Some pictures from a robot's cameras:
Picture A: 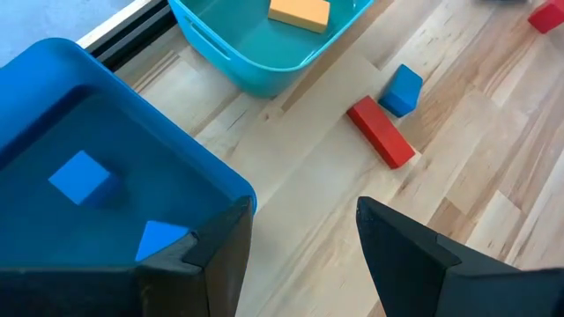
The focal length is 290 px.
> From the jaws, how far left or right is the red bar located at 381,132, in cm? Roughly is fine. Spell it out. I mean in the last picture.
right by eight centimetres
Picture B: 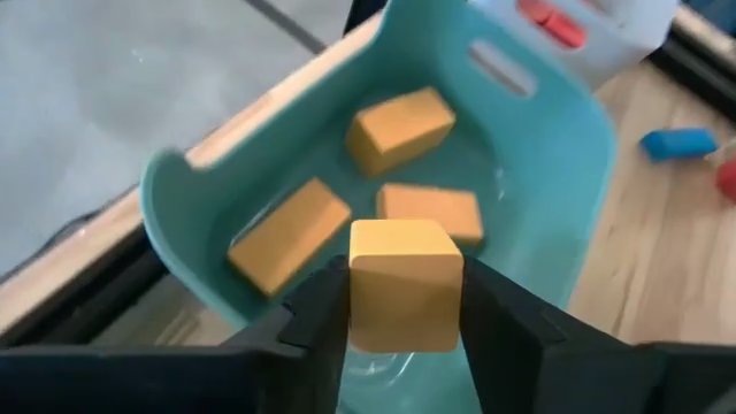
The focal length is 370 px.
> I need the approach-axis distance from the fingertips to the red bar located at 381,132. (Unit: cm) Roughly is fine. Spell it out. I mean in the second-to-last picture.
seventeen centimetres
